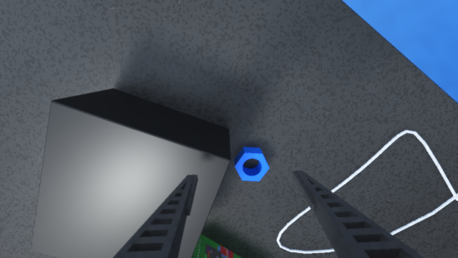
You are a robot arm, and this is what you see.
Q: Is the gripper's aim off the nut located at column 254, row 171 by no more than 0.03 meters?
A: No
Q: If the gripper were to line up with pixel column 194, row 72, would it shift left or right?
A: left
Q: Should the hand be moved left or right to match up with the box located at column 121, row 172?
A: left
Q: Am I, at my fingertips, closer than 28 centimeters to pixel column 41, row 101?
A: Yes
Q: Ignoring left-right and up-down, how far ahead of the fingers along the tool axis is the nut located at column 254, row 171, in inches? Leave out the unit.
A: 3.4
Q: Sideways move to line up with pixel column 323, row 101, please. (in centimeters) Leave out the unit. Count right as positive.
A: 9.0
